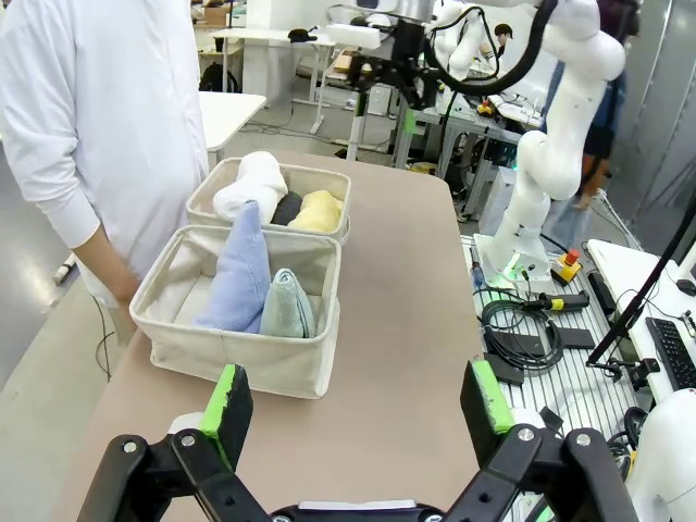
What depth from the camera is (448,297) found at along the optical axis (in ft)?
2.512

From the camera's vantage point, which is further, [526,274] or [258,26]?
[258,26]

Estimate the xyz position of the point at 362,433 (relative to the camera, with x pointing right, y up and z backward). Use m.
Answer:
(0.023, -0.239, -0.527)

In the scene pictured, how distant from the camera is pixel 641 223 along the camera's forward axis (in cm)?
284.4

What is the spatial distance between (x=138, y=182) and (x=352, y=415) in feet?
1.713

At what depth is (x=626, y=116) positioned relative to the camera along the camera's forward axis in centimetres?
288.4

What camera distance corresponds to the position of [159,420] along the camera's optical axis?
0.488m

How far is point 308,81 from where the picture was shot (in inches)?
183.76

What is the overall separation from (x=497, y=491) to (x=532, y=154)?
97.8cm

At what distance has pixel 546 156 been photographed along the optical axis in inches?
33.46

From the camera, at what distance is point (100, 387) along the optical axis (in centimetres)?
134.9

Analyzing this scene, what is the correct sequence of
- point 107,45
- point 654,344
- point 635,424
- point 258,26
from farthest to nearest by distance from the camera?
point 258,26 → point 654,344 → point 635,424 → point 107,45

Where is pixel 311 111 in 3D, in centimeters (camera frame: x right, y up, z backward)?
(-38.5, 168.7, -407.3)

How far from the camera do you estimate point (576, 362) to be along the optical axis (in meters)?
0.863

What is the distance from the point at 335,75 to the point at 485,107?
0.960 meters

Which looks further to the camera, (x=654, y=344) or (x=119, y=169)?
(x=654, y=344)

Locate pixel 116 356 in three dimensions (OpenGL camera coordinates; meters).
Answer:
(-0.995, -0.391, -1.476)

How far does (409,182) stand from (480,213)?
1.848m

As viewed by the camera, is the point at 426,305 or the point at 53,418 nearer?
the point at 426,305

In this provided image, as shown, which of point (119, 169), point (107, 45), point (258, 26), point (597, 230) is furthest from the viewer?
point (258, 26)

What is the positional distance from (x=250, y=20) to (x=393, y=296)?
3.685 metres

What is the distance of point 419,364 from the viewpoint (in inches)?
24.97

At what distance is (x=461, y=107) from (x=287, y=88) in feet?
8.814
